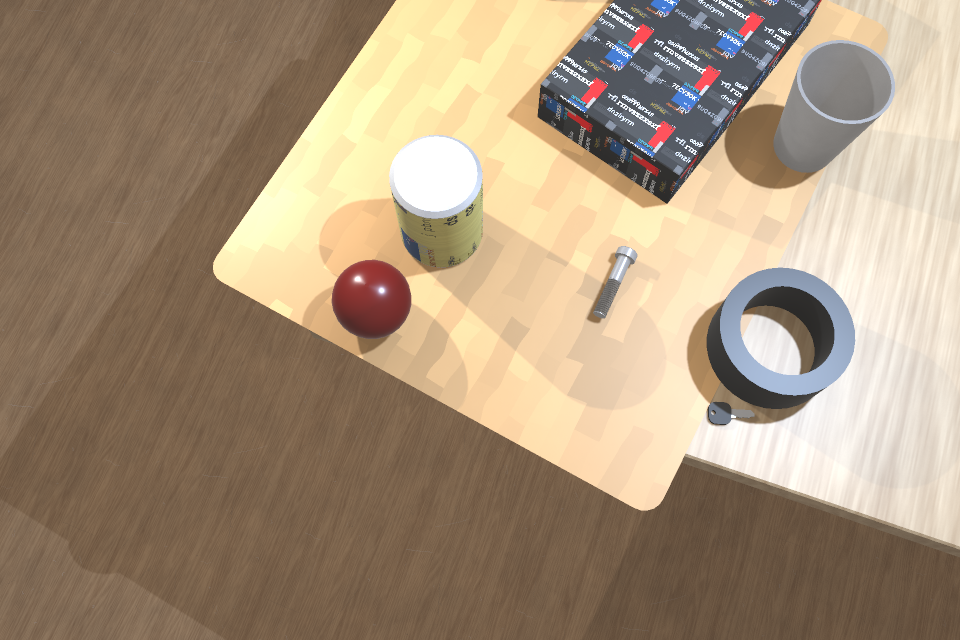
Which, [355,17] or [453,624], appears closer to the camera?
[453,624]

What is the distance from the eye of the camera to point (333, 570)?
1.398m

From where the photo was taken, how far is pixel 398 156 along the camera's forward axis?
2.376ft

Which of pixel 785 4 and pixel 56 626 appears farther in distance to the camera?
pixel 56 626

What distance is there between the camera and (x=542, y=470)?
4.739 feet

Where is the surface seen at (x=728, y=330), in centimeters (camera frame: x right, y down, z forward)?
(20.2, 0.9, 74.0)

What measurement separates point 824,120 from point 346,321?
42.2 centimetres

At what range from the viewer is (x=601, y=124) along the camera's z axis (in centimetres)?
79.4

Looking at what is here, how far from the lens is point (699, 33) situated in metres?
0.821

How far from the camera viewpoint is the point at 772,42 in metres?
0.818

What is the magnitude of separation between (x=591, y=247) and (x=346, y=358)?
771 mm

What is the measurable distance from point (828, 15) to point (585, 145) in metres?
0.285

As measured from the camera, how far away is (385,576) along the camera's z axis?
4.574ft

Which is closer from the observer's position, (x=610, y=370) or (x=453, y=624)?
(x=610, y=370)

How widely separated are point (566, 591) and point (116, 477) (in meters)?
0.728

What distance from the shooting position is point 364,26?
5.624 feet

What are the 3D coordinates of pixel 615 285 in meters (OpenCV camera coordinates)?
(0.117, -0.030, 0.789)
